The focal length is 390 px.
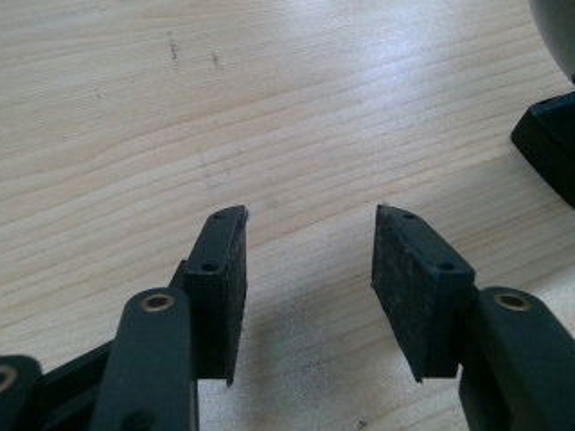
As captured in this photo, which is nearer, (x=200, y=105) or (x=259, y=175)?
(x=259, y=175)

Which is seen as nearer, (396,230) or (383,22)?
(396,230)

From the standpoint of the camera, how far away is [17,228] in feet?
0.50

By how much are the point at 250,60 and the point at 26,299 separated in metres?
0.15

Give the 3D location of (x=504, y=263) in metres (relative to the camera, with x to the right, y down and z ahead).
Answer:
(0.074, 0.016, 0.136)

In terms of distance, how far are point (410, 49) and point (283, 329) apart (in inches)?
6.42

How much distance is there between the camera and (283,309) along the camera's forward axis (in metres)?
0.13

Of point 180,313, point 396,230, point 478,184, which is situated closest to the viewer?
point 180,313

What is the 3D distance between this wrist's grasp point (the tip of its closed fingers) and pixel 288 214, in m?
0.04

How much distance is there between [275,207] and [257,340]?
52mm

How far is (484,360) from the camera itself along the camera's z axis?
0.220 ft

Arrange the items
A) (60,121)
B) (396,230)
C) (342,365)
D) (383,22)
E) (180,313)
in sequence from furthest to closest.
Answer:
(383,22), (60,121), (342,365), (396,230), (180,313)

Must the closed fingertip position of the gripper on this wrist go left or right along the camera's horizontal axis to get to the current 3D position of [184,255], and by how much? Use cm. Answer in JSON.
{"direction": "left", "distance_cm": 4.3}

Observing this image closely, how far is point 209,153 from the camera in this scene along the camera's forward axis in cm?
17.1

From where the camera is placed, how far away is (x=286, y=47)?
0.21m

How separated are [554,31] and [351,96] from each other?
0.303ft

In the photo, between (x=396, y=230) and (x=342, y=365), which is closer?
(x=396, y=230)

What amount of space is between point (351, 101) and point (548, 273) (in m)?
0.11

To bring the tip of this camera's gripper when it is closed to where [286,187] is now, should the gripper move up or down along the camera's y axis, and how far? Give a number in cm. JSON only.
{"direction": "up", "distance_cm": 1.9}

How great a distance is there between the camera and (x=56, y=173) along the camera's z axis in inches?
6.60

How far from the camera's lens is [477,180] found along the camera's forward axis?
157 millimetres

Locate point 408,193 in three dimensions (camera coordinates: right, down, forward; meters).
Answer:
(0.047, -0.009, 0.155)

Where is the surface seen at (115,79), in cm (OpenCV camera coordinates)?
(-9.1, -7.2, 20.3)

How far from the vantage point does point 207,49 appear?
0.21 metres

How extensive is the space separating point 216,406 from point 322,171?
0.315 feet

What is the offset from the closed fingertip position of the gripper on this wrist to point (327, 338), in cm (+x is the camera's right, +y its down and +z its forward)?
(0.8, 3.1, 1.0)

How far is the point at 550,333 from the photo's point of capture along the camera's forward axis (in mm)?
62
